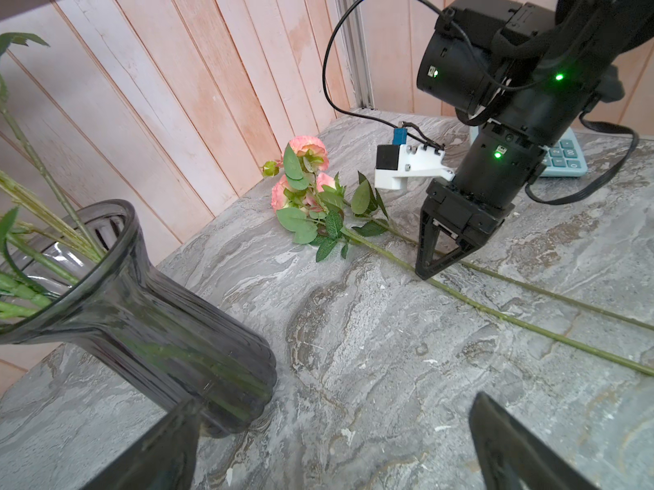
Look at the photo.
L/R of the vase w.r.t. gripper	left
